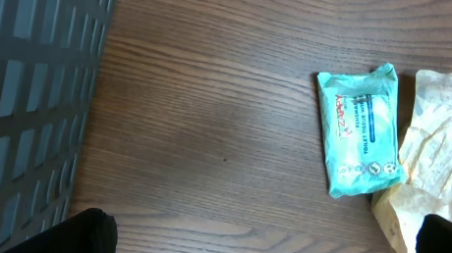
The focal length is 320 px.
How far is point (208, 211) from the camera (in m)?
0.326
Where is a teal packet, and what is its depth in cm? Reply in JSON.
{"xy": [357, 95], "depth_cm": 30.5}
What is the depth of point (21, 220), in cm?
19.5
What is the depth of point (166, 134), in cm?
31.5
